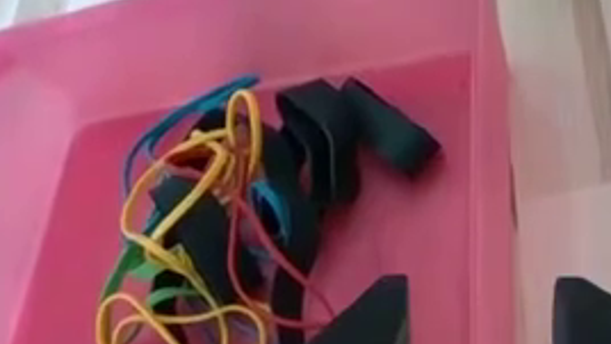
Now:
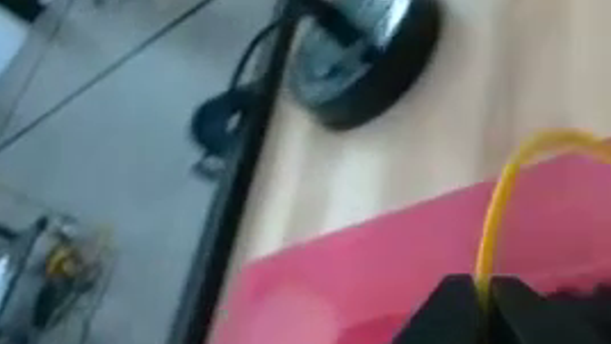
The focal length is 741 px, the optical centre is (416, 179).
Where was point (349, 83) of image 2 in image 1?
out of view
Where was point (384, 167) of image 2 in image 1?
out of view
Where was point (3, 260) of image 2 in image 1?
out of view
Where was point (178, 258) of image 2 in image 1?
out of view
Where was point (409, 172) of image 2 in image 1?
out of view
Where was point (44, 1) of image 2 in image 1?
out of view
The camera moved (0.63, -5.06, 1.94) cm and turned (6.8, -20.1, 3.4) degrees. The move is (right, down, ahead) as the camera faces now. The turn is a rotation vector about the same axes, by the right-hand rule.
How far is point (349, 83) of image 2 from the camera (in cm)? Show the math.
Match in image 1: out of view, so can't triangulate
Depth: about 48.3 cm
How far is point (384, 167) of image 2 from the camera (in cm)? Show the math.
Match in image 1: out of view, so can't triangulate
Depth: about 45.7 cm
